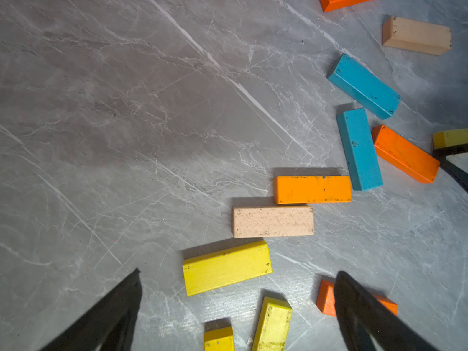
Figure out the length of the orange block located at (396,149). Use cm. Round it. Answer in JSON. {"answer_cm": 9}
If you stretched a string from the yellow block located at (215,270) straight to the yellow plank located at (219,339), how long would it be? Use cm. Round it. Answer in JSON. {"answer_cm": 6}
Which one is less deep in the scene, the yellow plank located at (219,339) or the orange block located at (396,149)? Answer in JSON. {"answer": "yellow plank"}
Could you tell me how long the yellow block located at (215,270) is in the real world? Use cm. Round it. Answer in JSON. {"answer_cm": 9}
